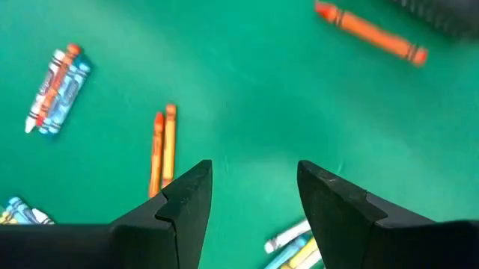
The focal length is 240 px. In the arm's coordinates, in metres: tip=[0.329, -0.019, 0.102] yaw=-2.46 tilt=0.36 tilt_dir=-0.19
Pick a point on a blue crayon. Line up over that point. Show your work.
Blue crayon: pixel (67, 94)
Spot straight below the gripper: (278, 142)
Gap right in the picture ≈ -0.201 m
Gap up in the picture ≈ 0.043 m
Picture right, in the arm's axes = (cos(yaw), sin(yaw)) = (cos(-2.46), sin(-2.46)) = (-0.777, -0.630)
Picture up, in the arm's axes = (-sin(yaw), cos(yaw)) = (0.630, -0.777)
Move = gap right × picture right + gap up × picture up = -0.201 × (-0.777, -0.630) + 0.043 × (0.630, -0.777) = (0.183, 0.093) m
New position = tip + move = (0.329, -0.019) + (0.183, 0.093) = (0.512, 0.074) m
Distance to move = √(0.183² + 0.093²) = 0.205 m
Lined up already (within 0.02 m)? 0.205 ≥ 0.02, so no
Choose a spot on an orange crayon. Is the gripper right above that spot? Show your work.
Orange crayon: pixel (73, 49)
Spot straight below the gripper: (278, 142)
Gap right in the picture ≈ -0.191 m
Gap up in the picture ≈ 0.085 m
Picture right, in the arm's axes = (cos(yaw), sin(yaw)) = (cos(-2.46), sin(-2.46)) = (-0.777, -0.630)
Picture up, in the arm's axes = (-sin(yaw), cos(yaw)) = (0.630, -0.777)
Move = gap right × picture right + gap up × picture up = -0.191 × (-0.777, -0.630) + 0.085 × (0.630, -0.777) = (0.202, 0.054) m
New position = tip + move = (0.329, -0.019) + (0.202, 0.054) = (0.531, 0.035) m
Distance to move = √(0.202² + 0.054²) = 0.209 m
Lined up (within 0.02 m)? 0.209 ≥ 0.02, so no
